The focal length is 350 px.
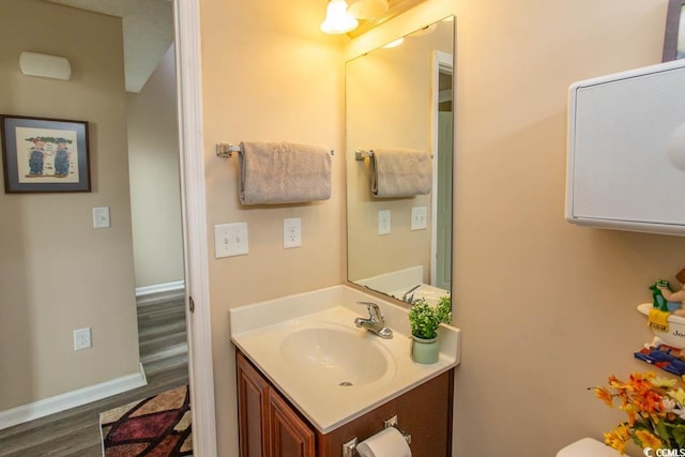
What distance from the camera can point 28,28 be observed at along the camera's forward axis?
2.00m

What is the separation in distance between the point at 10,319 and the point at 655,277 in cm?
292

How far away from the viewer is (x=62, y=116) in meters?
2.11

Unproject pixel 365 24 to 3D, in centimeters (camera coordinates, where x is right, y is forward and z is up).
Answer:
(9, 145, 84)

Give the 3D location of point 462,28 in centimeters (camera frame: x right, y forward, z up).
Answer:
(38, 112, 63)

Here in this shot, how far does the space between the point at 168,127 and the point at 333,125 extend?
3738mm

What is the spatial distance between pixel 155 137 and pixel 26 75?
254 centimetres

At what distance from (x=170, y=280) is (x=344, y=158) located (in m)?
3.97

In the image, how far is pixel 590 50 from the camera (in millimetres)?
845

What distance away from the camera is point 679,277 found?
0.73 m

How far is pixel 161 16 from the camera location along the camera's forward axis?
238cm

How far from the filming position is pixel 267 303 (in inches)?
57.6

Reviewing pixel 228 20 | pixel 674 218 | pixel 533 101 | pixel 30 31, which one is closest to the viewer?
pixel 674 218

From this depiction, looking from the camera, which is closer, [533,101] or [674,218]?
[674,218]

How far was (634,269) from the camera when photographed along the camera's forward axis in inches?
31.8

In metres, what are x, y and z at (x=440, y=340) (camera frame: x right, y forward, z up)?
(0.34, 1.22, -0.39)

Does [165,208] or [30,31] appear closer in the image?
[30,31]

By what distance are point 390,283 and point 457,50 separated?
2.92 feet

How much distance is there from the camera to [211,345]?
4.48 ft

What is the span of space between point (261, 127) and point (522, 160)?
3.10 ft

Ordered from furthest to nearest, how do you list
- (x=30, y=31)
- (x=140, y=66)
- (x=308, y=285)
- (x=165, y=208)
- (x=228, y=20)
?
(x=165, y=208) > (x=140, y=66) > (x=30, y=31) > (x=308, y=285) > (x=228, y=20)

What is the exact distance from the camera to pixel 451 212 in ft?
3.94

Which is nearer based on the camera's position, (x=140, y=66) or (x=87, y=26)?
(x=87, y=26)
